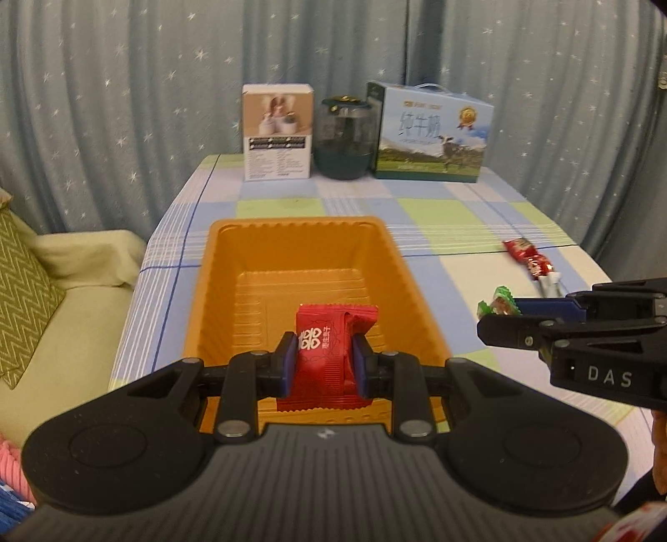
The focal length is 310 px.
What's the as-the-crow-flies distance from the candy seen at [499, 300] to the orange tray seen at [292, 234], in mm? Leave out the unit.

261

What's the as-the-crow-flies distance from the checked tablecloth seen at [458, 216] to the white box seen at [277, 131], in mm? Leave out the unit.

378

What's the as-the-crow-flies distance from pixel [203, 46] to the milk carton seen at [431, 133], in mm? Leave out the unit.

583

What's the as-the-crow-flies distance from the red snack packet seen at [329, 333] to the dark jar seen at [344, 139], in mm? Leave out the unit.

516

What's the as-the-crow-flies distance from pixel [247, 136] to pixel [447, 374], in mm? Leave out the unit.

564

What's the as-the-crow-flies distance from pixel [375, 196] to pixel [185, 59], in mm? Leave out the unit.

582

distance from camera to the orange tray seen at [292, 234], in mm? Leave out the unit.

377

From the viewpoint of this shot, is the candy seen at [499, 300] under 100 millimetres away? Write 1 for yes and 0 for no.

0

